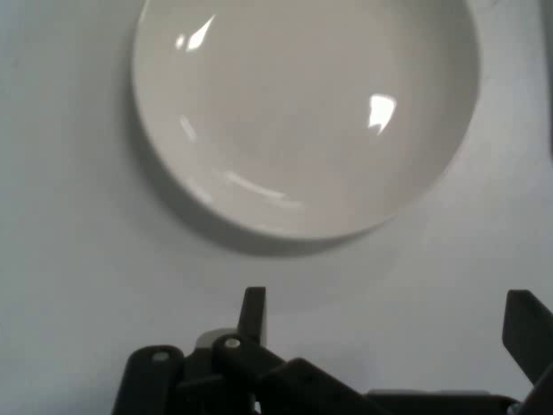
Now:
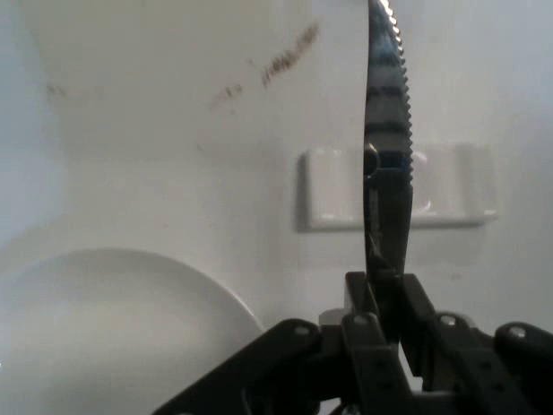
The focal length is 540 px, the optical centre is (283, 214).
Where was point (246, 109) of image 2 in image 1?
out of view
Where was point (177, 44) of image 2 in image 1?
out of view
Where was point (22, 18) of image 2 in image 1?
out of view
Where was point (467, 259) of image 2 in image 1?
out of view
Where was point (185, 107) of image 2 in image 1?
out of view
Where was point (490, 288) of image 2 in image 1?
out of view
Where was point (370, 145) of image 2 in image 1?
out of view
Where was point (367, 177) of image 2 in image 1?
out of view
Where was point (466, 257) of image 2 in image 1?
out of view
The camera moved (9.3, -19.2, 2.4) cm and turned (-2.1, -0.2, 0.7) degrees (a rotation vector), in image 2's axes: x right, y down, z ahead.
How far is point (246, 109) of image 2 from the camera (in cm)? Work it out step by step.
In image 1: out of view, so can't triangulate
Depth by eye ≈ 30.7 cm
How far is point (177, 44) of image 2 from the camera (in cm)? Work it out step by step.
In image 1: out of view, so can't triangulate
Depth by eye ≈ 30.7 cm
